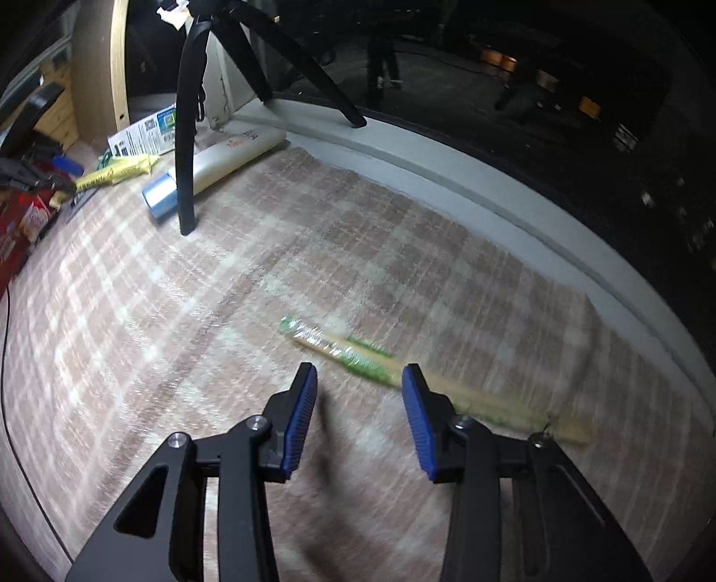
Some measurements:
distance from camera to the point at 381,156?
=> about 22.0 centimetres
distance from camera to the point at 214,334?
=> about 14.2 centimetres
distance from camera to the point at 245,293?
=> about 15.5 centimetres
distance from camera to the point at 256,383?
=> about 13.1 centimetres
